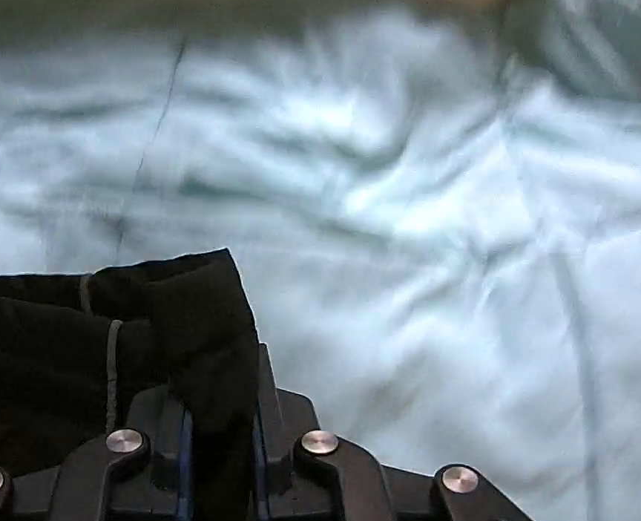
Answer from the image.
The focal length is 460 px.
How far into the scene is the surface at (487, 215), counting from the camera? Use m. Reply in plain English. Measured from the camera, the surface at (487, 215) is 0.39 m away.
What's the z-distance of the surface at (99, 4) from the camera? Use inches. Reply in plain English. The surface at (99, 4) lies at roughly 19 in from the camera.
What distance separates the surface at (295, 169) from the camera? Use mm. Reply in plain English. The surface at (295, 169) sits 392 mm from the camera.
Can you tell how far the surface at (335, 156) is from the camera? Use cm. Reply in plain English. The distance between the lens and the surface at (335, 156) is 41 cm.
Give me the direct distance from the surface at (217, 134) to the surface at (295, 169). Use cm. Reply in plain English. Going straight from the surface at (217, 134) to the surface at (295, 169) covers 8 cm.
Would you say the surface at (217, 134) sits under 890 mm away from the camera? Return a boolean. True
